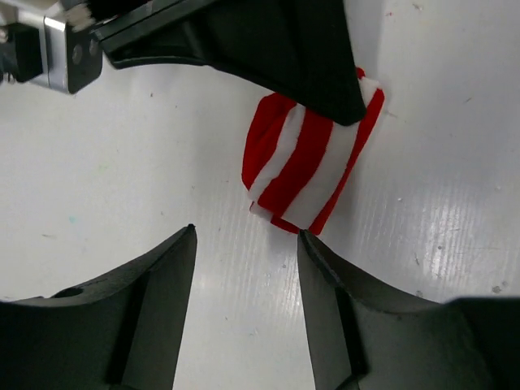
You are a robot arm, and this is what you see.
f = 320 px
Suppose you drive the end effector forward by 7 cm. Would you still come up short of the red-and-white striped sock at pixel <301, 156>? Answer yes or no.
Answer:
no
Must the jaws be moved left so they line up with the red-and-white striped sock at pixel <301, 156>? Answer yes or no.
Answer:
no
